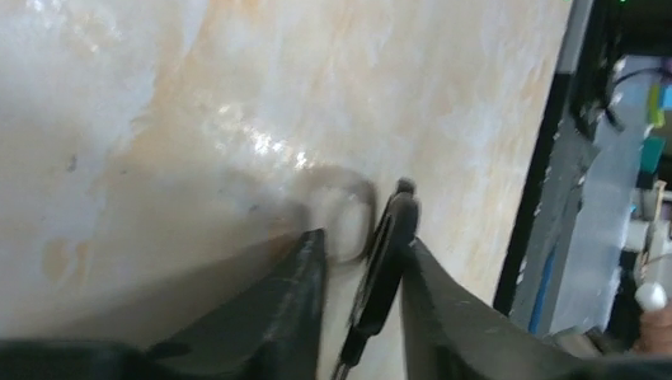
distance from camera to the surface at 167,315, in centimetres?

About 11.5 centimetres

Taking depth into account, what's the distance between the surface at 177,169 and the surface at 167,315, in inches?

About 1.2 inches

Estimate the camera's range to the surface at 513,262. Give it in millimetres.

About 355 millimetres

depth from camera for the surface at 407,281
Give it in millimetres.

About 122 millimetres

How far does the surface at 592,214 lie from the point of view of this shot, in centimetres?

About 52.5 centimetres

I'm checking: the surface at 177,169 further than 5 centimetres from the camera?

Yes

